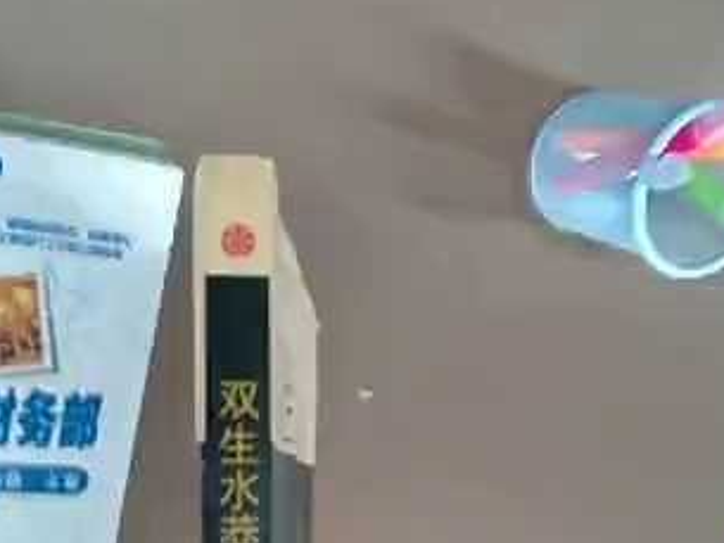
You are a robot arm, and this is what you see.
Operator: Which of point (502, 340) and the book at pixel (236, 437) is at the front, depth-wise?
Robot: The book at pixel (236, 437) is in front.
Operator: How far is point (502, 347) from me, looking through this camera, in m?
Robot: 0.573 meters.
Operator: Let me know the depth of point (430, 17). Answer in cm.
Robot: The camera is 49.3 centimeters from point (430, 17).
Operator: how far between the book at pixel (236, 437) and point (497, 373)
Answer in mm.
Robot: The distance is about 462 millimeters.
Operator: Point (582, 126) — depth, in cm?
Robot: The camera is 51.9 centimeters from point (582, 126).
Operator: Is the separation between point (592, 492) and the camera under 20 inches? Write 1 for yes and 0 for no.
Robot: 0
